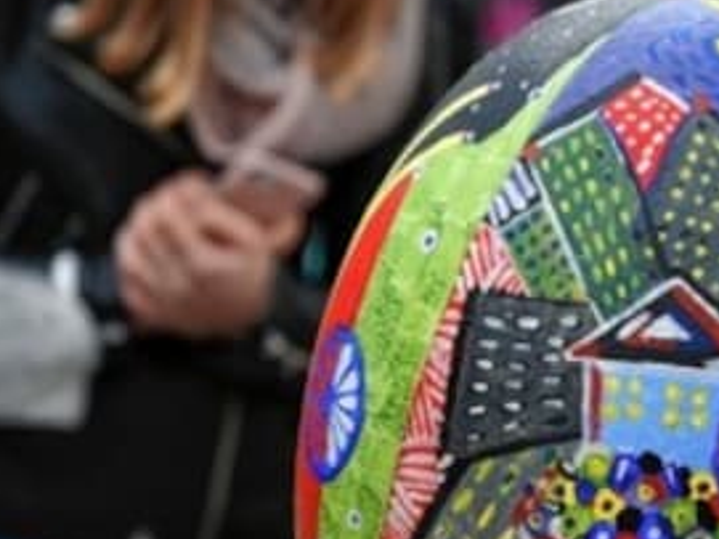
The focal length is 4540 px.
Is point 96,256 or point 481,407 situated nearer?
point 481,407

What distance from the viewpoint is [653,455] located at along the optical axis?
3216 millimetres

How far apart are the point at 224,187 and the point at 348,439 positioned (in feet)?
3.11

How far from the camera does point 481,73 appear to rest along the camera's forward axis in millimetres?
3402

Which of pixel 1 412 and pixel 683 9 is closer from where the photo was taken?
pixel 683 9

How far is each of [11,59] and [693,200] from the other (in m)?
1.24

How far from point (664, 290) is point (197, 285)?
3.43 ft

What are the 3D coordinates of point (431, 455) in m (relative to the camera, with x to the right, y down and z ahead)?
(0.05, 0.13, 3.24)

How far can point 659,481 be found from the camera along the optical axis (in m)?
3.22

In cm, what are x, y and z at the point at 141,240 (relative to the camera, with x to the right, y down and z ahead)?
(-20, -3, 420)

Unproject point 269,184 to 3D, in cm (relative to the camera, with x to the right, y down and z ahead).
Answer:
(-8, -8, 421)

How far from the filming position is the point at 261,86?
171 inches

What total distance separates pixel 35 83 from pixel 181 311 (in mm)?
270

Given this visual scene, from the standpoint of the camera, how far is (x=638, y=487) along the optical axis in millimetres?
3215

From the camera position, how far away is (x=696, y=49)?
332 cm

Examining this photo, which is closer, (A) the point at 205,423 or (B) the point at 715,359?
(B) the point at 715,359

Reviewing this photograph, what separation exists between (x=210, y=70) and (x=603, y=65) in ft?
3.57

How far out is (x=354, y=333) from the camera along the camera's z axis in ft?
11.0

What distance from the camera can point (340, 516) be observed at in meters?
3.31

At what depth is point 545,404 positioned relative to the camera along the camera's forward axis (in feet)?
10.6

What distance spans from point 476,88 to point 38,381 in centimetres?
101
